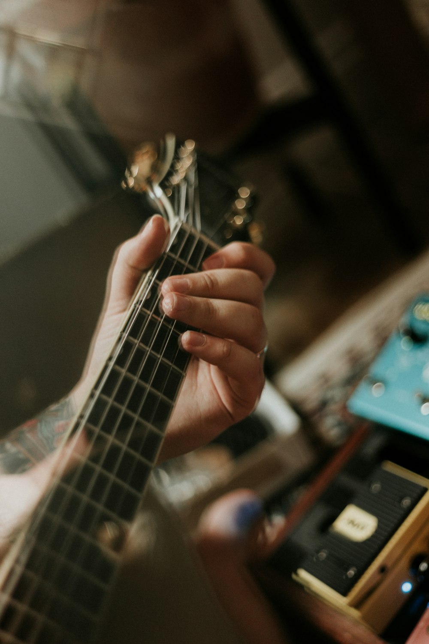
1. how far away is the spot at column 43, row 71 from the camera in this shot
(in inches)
19.5 in
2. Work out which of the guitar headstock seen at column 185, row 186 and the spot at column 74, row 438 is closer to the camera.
The spot at column 74, row 438
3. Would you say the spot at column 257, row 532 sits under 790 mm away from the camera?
Yes
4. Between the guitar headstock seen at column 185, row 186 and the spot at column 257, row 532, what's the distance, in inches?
12.6 in
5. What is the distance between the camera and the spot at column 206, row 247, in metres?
0.407 m
